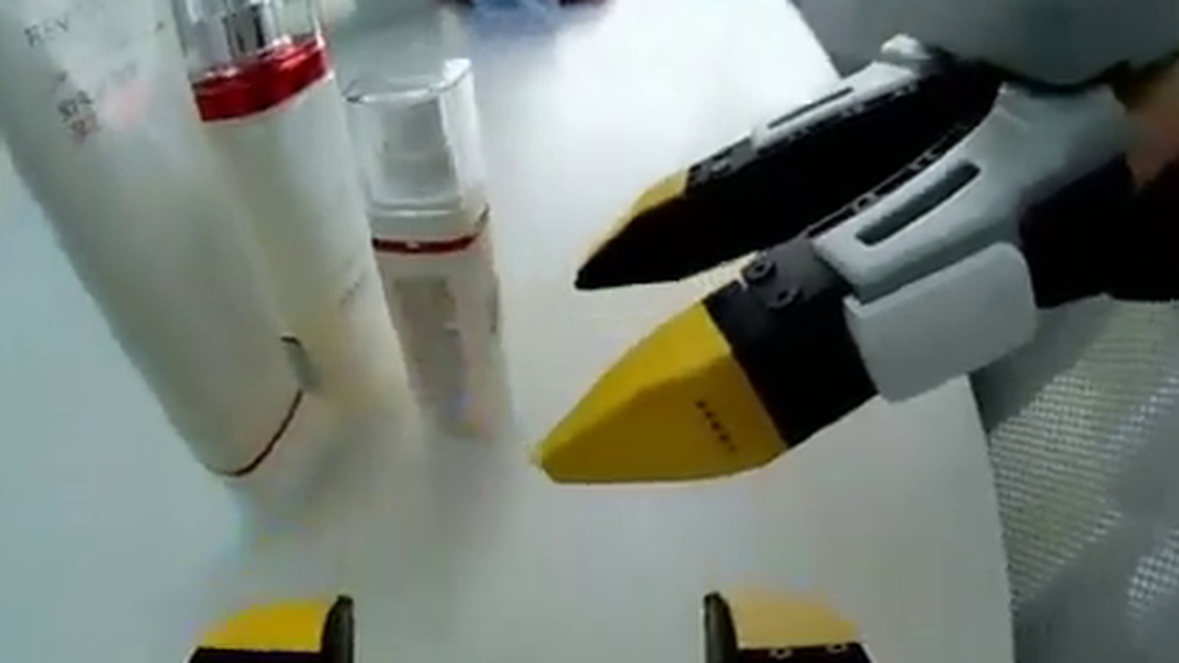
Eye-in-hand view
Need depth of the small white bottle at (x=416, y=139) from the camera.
The depth is 128 mm.
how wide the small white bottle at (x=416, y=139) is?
Best guess: 29 mm.
